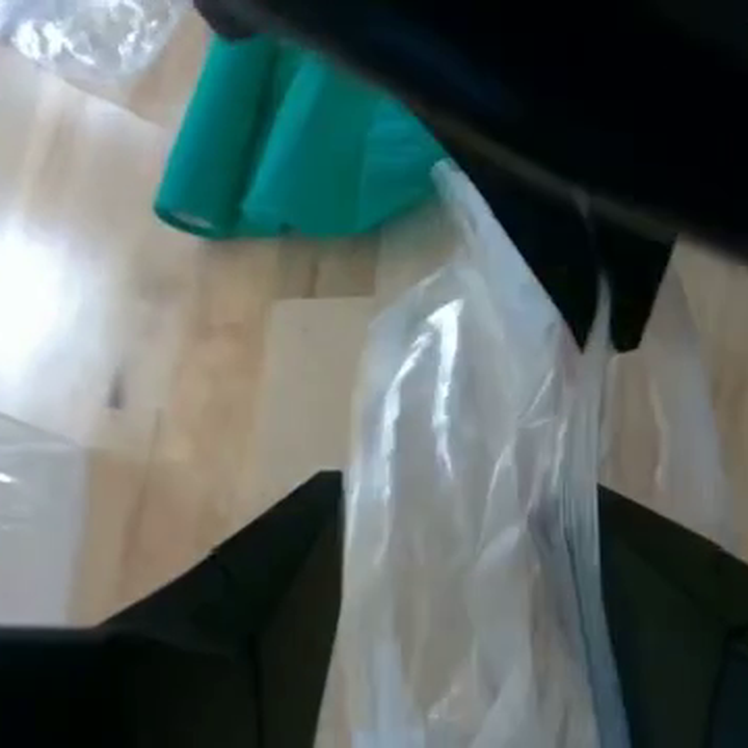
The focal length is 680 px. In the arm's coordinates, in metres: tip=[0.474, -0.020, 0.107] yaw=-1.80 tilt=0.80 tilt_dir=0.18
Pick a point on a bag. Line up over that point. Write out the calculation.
Bag: at (472, 665)
Where the gripper would land: (545, 563)
Offset right in the image ≈ -0.021 m
Offset up in the image ≈ -0.029 m
Image right, in the arm's axes = (cos(yaw), sin(yaw)) = (cos(-1.80), sin(-1.80)) = (-0.227, -0.974)
Image up, in the arm's axes = (-sin(yaw), cos(yaw)) = (0.974, -0.227)
Move = offset right * image right + offset up * image up = -0.021 * (-0.227, -0.974) + (-0.029) * (0.974, -0.227) = (-0.023, 0.027) m
Goal = tip + move = (0.474, -0.020) + (-0.023, 0.027) = (0.451, 0.007) m
Length of the move = sqrt((-0.023)^2 + 0.027^2) = 0.035 m
Lined up before moving (within 0.02 m)? 0.035 >= 0.02, so no
